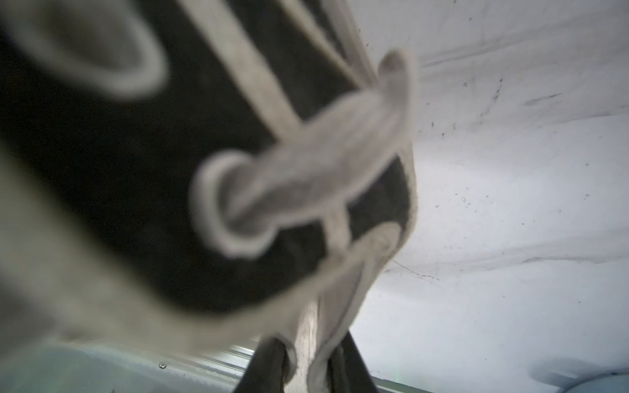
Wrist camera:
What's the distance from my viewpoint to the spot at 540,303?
About 180 mm.
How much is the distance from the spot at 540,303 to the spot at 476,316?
About 45 mm.
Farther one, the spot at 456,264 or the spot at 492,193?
The spot at 456,264.
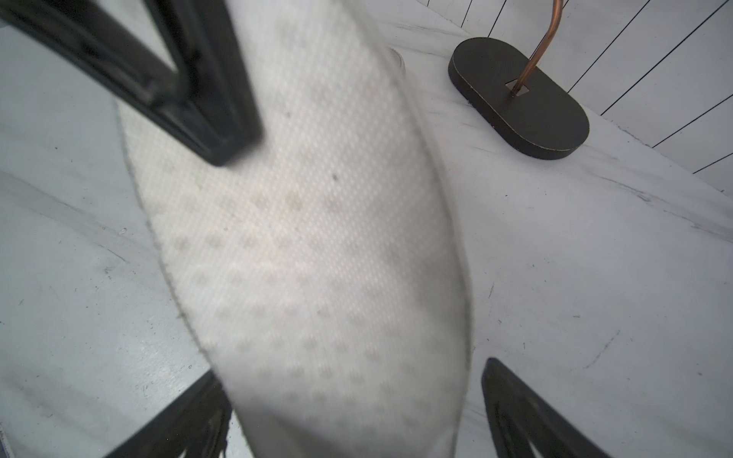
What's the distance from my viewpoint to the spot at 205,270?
About 64 mm.
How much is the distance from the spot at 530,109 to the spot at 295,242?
About 418 mm.
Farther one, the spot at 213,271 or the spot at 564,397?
The spot at 564,397.
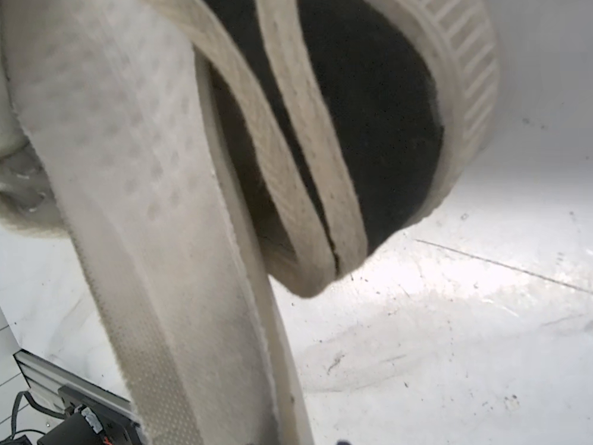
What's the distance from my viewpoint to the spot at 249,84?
About 77 mm.
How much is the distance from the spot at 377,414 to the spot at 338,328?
About 47 mm.
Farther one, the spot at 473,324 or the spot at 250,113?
The spot at 473,324.
